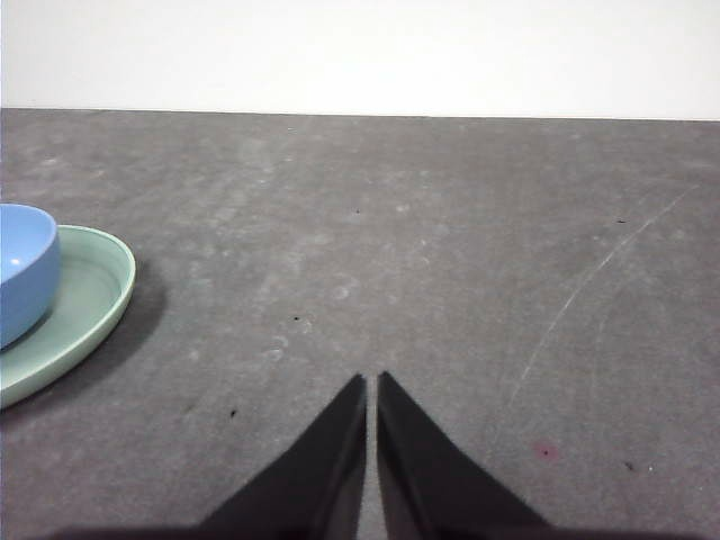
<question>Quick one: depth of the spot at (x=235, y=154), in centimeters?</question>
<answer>Approximately 58.5 cm.</answer>
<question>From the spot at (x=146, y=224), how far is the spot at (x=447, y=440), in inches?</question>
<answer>Approximately 16.5 in.</answer>
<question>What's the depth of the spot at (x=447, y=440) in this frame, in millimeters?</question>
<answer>Approximately 89 mm.</answer>
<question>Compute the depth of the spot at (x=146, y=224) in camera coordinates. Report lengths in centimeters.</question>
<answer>Approximately 44.6 cm.</answer>
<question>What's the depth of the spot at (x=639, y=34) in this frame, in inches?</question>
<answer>Approximately 23.8 in.</answer>
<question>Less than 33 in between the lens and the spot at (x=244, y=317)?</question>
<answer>Yep.</answer>
